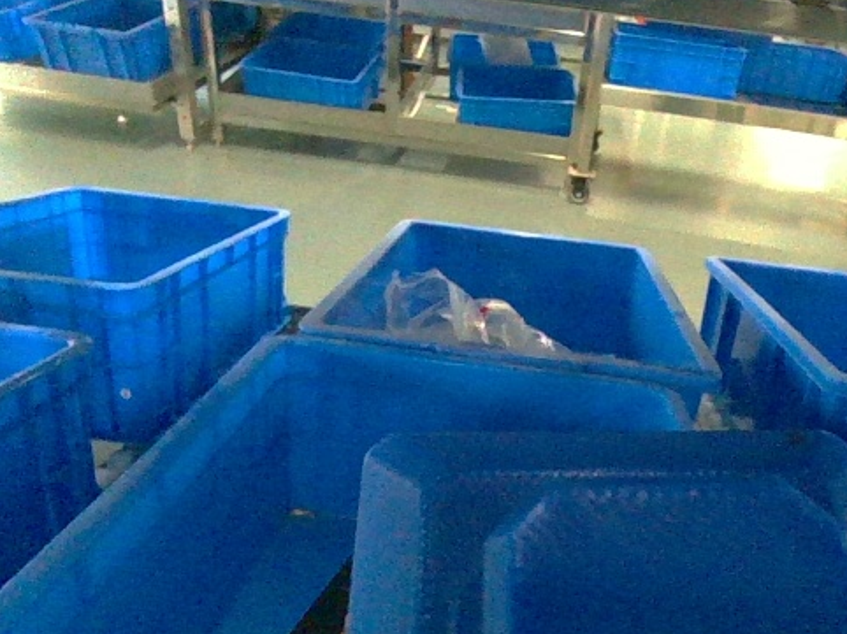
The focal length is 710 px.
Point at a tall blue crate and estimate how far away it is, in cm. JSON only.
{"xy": [603, 301], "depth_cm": 101.9}
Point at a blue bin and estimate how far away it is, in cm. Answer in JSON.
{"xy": [807, 366], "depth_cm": 62.5}
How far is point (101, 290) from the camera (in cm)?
61.0
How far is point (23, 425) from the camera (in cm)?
45.4
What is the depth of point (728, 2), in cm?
78.0
